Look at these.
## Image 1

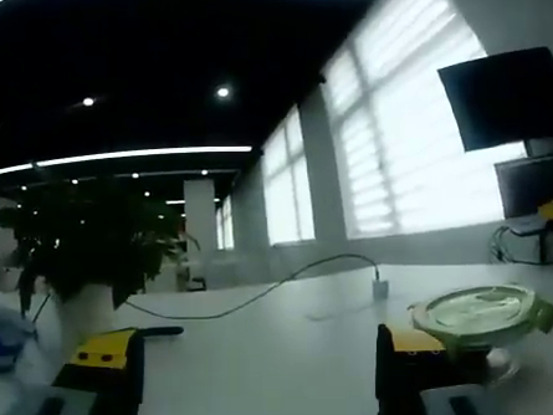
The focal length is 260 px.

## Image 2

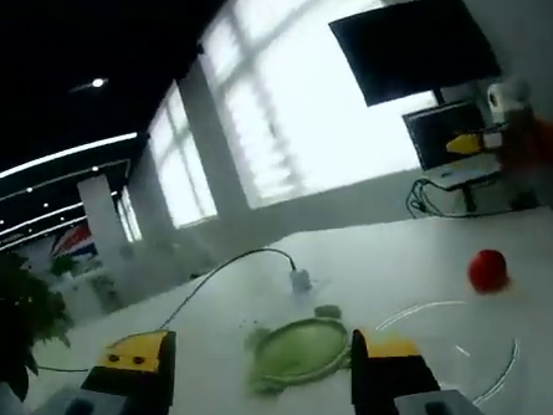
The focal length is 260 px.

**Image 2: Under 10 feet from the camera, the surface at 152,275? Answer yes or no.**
Yes.

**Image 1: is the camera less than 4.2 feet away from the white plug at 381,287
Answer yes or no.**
Yes.

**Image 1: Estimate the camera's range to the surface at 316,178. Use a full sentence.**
The depth at the surface at 316,178 is 9.7 feet.

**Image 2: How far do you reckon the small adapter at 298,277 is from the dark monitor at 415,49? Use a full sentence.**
As the crow flies, the small adapter at 298,277 to the dark monitor at 415,49 is 2.9 feet.

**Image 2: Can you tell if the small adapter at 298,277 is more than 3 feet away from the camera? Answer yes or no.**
No.

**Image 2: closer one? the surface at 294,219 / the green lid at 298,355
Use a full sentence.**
In the comparison between the surface at 294,219 and the green lid at 298,355, the closer to the camera is the green lid at 298,355.

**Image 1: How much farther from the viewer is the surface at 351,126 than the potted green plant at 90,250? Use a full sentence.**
The front-to-back separation from the potted green plant at 90,250 back to the surface at 351,126 is 6.5 feet.

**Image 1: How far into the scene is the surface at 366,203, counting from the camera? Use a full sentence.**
As far as I can tell, the surface at 366,203 is 7.1 feet from the camera.

